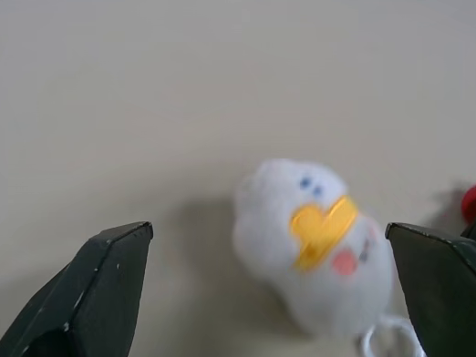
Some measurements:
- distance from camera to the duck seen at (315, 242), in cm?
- Around 12.3 cm.
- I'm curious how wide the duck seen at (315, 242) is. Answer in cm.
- Around 4.4 cm, I'd say.
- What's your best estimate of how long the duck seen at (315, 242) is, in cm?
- 7.0 cm end to end.
